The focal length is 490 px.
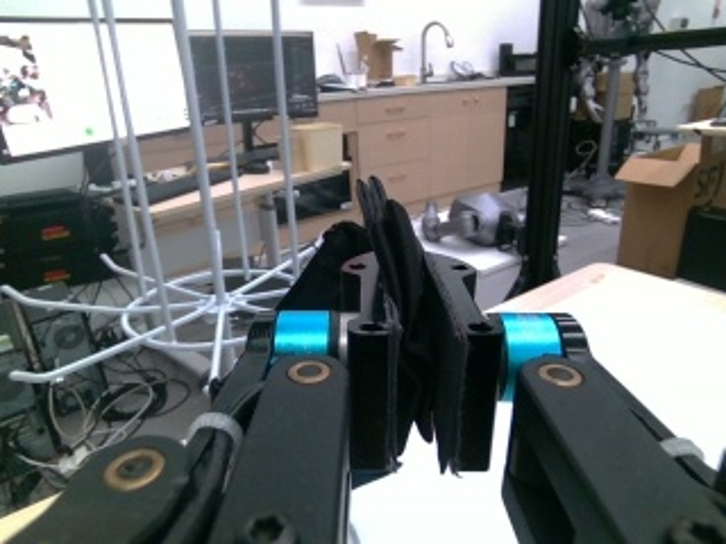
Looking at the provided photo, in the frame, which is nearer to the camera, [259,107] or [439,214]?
[259,107]

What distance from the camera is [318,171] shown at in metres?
1.715

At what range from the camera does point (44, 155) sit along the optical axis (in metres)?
1.388

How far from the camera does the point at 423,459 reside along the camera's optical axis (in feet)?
1.423

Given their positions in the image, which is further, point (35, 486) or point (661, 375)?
point (35, 486)

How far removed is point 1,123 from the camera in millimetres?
1291

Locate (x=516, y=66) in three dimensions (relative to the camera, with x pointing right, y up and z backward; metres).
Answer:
(1.185, 1.591, -3.814)

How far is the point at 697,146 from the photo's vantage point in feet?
7.158

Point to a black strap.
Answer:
(409,307)

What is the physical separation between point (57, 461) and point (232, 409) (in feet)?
5.271

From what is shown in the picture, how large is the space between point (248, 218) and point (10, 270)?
1.249 meters

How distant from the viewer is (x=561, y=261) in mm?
2503

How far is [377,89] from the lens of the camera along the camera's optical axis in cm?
294.5

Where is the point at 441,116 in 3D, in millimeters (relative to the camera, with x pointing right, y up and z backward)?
(519, 1032, -3275)

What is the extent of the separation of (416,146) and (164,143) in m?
1.583

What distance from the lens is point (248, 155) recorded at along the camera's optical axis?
192.5 cm

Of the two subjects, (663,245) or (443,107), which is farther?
(443,107)

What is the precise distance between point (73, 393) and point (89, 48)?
103.3cm
